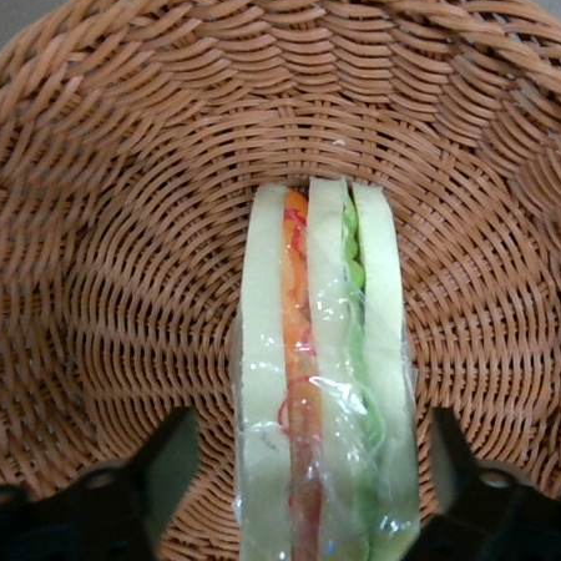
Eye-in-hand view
Q: In the end effector's frame, what is the left/right and up/down move toward the round brown wicker basket at pixel <513, 213>? In cm, please.
A: 7.5 cm to the right, then 6.9 cm up
Q: Distance, please: fingertips to the plastic-wrapped sandwich at pixel <326, 374>. In cm, please.
A: 3.6 cm
Q: How far to go forward till I'm level with the round brown wicker basket at pixel <513, 213>? In cm, please.
A: 3.7 cm
